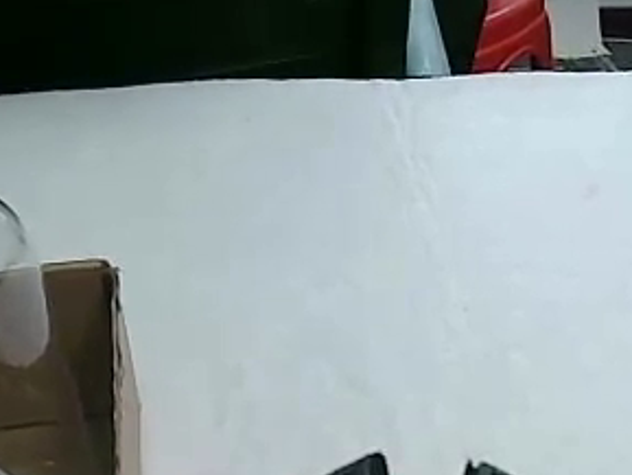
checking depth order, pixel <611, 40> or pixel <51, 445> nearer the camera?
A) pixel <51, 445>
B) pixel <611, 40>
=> A
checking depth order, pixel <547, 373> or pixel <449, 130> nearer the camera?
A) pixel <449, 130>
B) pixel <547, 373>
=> B
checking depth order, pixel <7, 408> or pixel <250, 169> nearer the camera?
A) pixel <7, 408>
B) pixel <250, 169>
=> A
